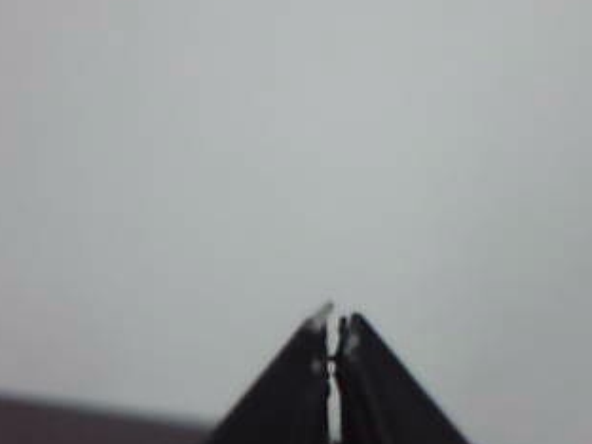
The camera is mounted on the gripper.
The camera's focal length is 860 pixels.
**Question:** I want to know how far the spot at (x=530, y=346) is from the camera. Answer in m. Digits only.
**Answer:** 0.856

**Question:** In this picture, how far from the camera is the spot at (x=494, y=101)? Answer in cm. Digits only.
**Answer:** 74.7

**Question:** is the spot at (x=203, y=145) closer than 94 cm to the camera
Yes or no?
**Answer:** yes

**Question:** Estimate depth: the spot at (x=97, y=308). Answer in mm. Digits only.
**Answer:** 779

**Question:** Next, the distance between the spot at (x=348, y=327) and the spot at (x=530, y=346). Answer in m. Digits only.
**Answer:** 0.776

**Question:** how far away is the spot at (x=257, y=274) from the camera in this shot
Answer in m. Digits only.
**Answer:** 0.789

